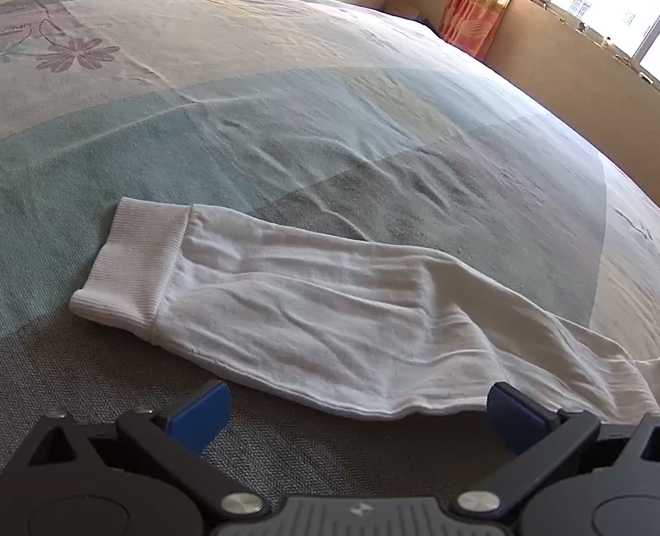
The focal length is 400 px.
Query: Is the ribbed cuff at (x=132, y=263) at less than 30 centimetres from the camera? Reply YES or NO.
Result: YES
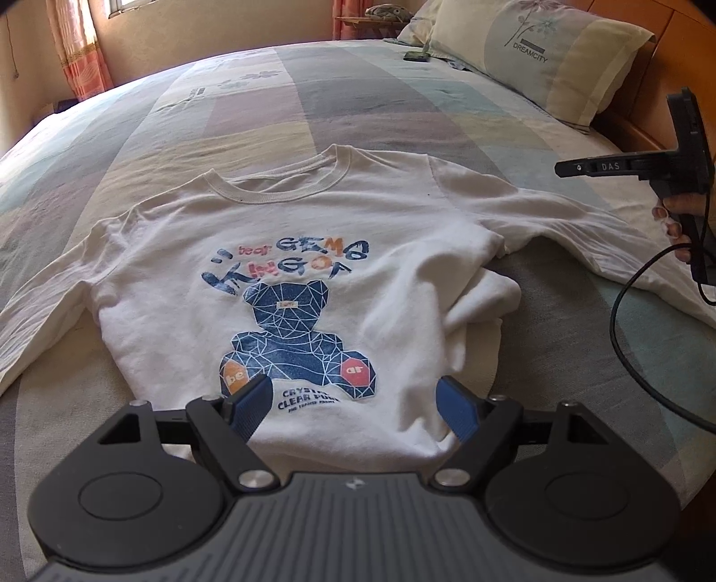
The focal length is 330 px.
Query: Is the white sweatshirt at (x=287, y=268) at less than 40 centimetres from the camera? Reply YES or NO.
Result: YES
